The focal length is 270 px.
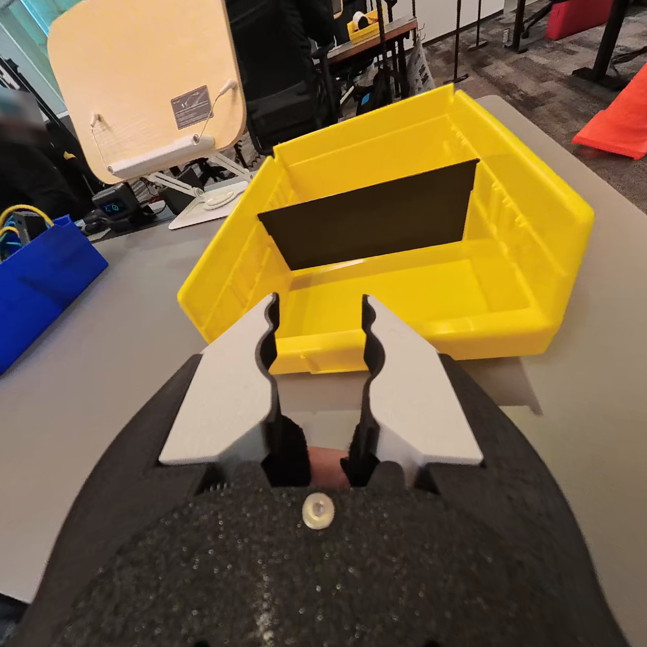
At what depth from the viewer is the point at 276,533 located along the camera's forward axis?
0.047 meters

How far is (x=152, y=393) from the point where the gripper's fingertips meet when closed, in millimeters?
222

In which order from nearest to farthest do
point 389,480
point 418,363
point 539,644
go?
point 539,644
point 389,480
point 418,363

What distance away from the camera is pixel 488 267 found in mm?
208

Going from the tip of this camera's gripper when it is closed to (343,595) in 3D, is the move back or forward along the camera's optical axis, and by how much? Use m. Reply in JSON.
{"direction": "back", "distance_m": 0.112}

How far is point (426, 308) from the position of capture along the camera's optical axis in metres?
0.231

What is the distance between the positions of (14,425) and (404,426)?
44.3 centimetres

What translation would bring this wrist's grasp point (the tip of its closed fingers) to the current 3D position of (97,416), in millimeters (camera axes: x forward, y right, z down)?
(119, -226, 108)

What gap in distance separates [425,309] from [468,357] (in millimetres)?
74

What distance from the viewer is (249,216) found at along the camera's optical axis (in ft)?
0.838

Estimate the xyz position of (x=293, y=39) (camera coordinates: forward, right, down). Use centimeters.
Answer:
(134.0, -14.7, -140.0)

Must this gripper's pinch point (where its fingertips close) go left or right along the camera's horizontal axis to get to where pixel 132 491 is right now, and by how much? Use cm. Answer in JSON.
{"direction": "left", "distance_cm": 3.9}

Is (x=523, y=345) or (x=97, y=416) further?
(x=97, y=416)

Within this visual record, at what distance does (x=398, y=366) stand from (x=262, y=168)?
11.67 inches

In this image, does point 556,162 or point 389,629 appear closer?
point 389,629

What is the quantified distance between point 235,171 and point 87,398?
45.3 centimetres

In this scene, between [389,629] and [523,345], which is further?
[523,345]

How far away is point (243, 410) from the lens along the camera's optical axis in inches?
2.88

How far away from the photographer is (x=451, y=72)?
3196 mm

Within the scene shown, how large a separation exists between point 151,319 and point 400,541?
0.403m

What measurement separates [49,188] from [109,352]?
46.66 inches

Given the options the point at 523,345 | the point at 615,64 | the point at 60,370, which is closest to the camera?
the point at 523,345

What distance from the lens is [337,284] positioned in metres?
0.286

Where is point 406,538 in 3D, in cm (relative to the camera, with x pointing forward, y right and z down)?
(4.6, 1.4, 3.6)

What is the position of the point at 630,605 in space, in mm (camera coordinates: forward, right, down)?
(106, 120, 111)

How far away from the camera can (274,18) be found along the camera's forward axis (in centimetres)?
127.6

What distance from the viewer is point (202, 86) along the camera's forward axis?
0.396 metres
